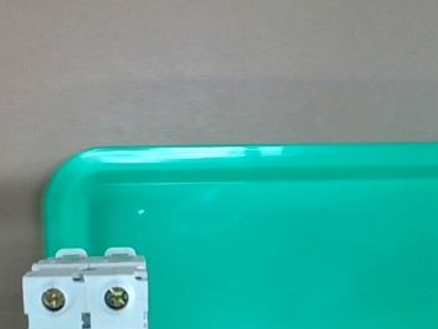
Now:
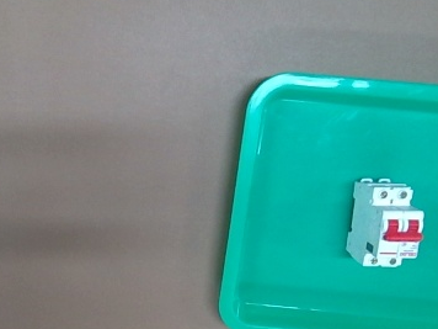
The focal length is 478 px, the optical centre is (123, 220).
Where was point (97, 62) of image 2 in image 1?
out of view
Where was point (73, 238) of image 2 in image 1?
out of view
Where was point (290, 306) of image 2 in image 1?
out of view
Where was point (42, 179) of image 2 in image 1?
out of view
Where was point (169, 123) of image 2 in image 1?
out of view
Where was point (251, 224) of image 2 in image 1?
out of view
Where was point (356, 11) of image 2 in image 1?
[189, 52]
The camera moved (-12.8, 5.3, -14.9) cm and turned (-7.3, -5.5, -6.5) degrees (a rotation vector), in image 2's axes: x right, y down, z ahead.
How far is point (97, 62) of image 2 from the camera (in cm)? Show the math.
Same point in image 1: out of view, so can't triangulate
Depth ≈ 45.5 cm
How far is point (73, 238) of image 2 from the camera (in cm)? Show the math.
Same point in image 1: out of view, so can't triangulate
Depth ≈ 50.4 cm
